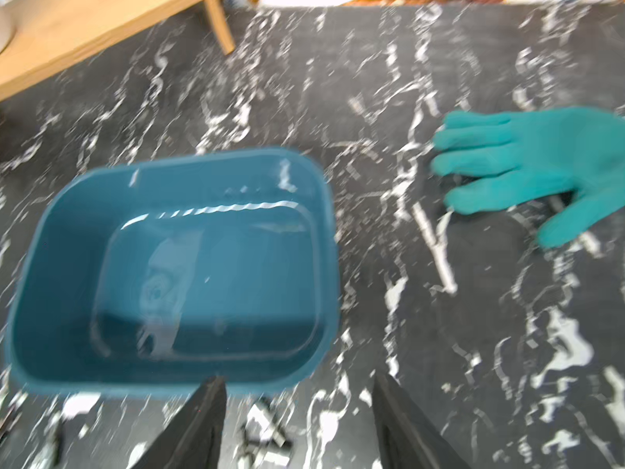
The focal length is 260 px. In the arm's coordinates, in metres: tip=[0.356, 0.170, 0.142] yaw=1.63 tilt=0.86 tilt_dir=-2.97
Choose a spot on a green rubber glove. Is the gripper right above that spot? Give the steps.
Green rubber glove: at (538, 153)
Spot straight below the gripper: (315, 374)
Gap right in the picture ≈ 0.193 m
Gap up in the picture ≈ 0.159 m
Picture right, in the arm's axes = (cos(yaw), sin(yaw)) = (cos(1.63), sin(1.63)) = (-0.059, 0.998)
Picture up, in the arm's axes = (-sin(yaw), cos(yaw)) = (-0.998, -0.059)
Move = gap right × picture right + gap up × picture up = 0.193 × (-0.059, 0.998) + 0.159 × (-0.998, -0.059) = (-0.170, 0.183) m
Goal = tip + move = (0.356, 0.170) + (-0.170, 0.183) = (0.186, 0.353) m
Length of the move = √((-0.170)² + 0.183²) = 0.250 m
Lined up (within 0.02 m)? 0.250 ≥ 0.02, so no
